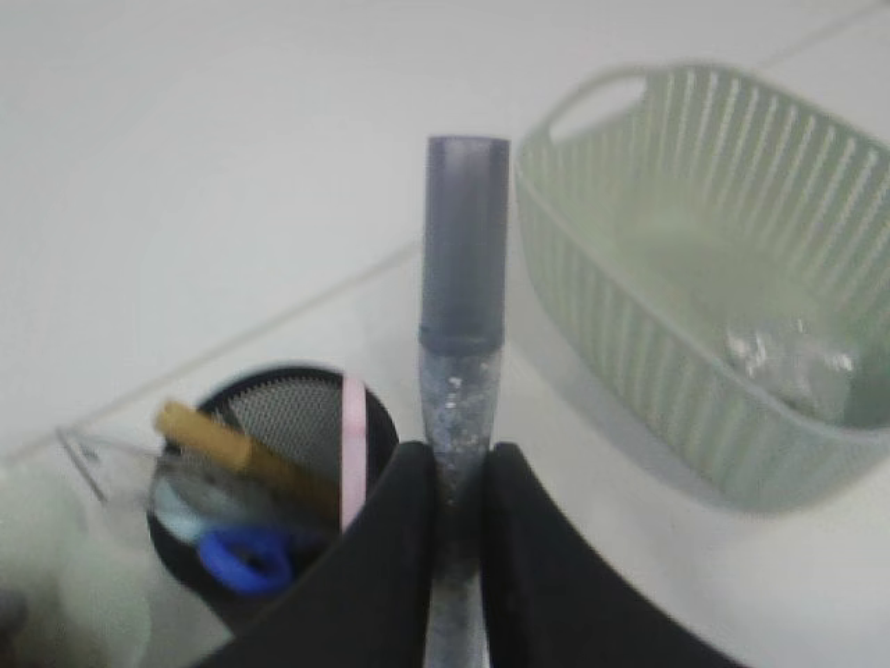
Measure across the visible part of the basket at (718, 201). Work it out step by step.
Actual span ≈ 22.1 cm
Edge pixels: (702, 64), (702, 475)
Apparent span = 475 - 64 = 411 px
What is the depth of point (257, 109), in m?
0.546
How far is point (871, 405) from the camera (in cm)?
32.7
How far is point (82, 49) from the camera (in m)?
0.622
